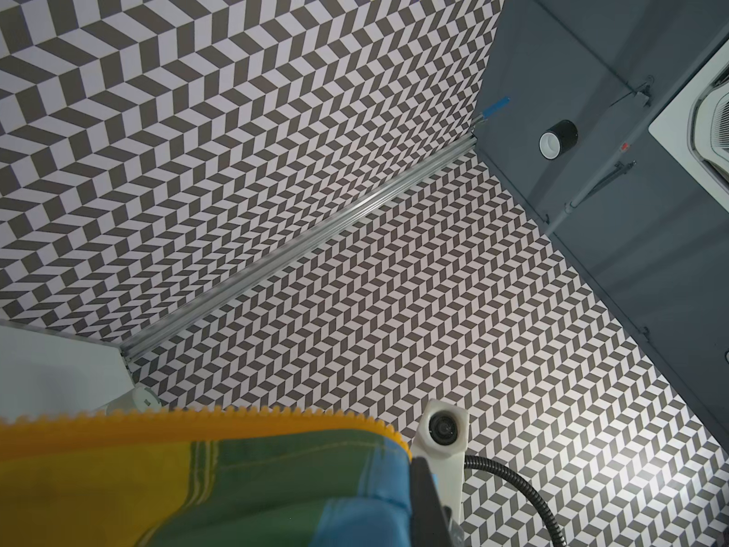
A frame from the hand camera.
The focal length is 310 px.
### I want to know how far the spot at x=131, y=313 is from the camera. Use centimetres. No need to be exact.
63 centimetres

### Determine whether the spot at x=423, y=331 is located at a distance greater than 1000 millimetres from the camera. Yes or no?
No

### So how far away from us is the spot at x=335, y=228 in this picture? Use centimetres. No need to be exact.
75 centimetres

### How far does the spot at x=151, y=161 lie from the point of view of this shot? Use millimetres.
444 millimetres

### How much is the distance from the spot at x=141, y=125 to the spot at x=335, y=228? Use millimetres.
403 millimetres

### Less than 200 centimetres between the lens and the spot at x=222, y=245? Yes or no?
Yes

